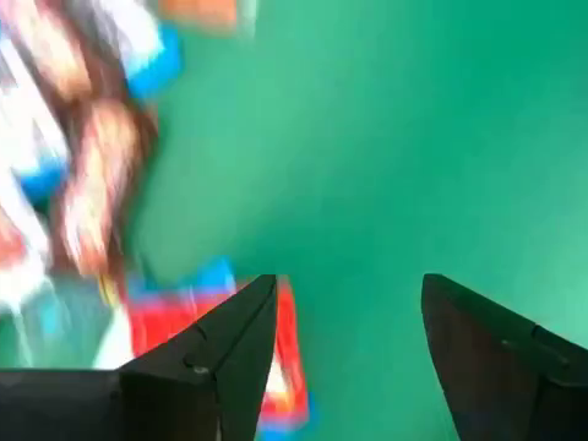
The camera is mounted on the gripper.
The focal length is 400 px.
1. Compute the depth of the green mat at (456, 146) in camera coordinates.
23.3 cm.
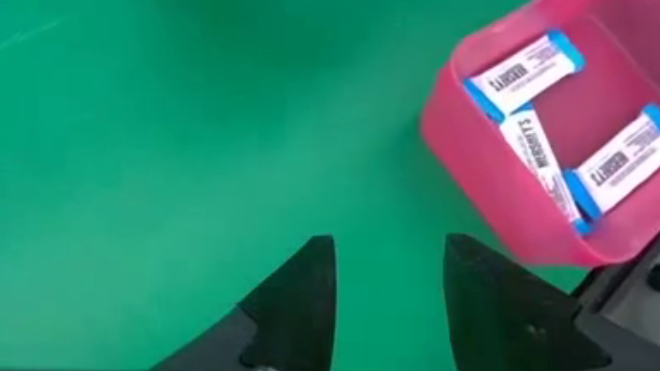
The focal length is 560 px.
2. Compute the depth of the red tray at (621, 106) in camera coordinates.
36.4 cm.
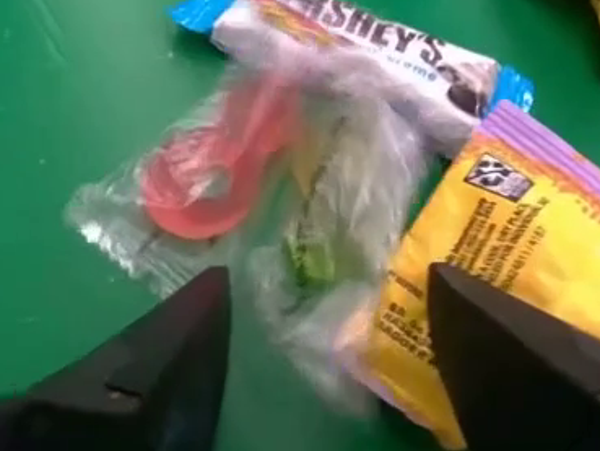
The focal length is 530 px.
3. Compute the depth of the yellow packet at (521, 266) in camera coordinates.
10.3 cm.
